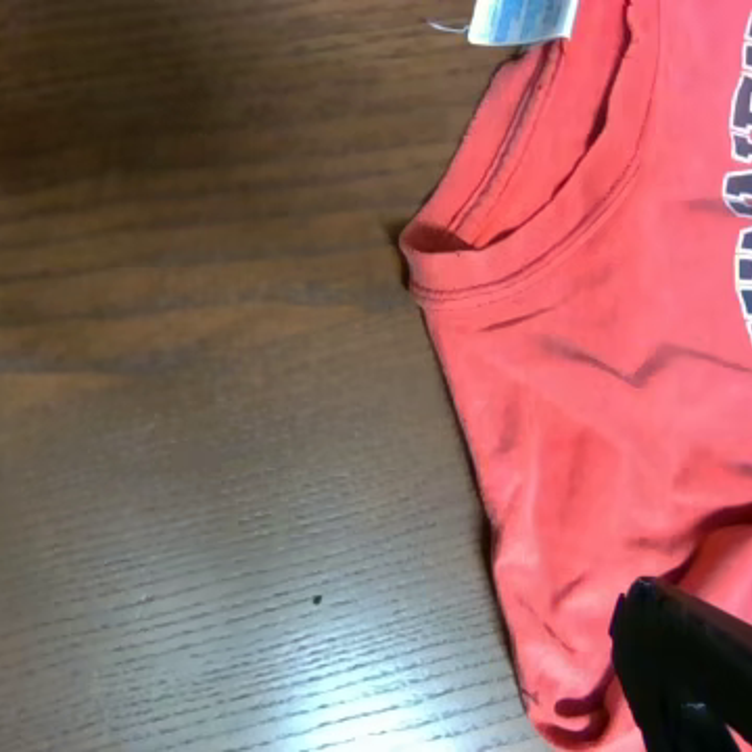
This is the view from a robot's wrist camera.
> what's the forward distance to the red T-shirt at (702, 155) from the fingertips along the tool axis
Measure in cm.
It's 19.7cm.
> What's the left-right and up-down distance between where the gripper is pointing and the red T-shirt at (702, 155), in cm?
Translate 15.7cm right and 3.5cm up.
